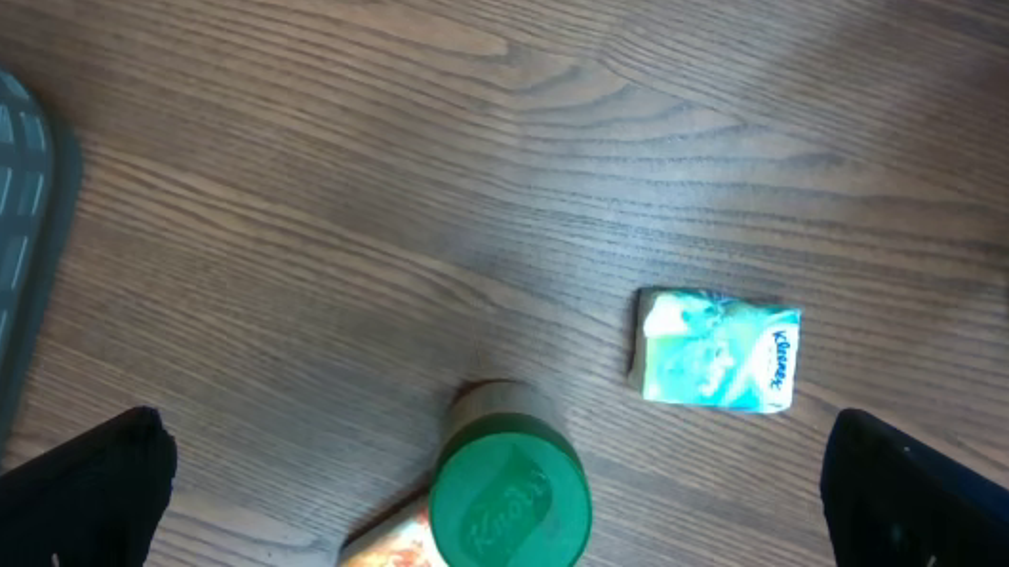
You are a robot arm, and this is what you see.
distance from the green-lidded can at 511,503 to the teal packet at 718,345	127 millimeters
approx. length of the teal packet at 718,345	75 millimeters
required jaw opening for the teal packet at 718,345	53 millimeters
